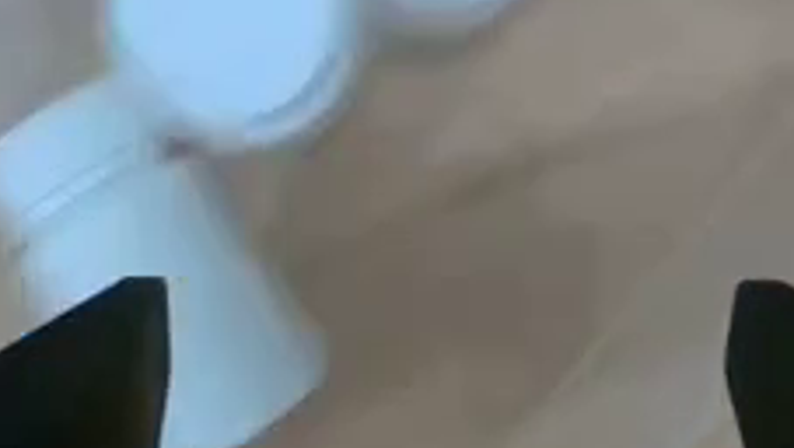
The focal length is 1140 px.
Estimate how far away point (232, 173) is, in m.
0.249
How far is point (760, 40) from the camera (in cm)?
24.5
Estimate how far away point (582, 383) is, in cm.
24.4
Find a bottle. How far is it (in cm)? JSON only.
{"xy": [103, 208], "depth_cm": 21.1}
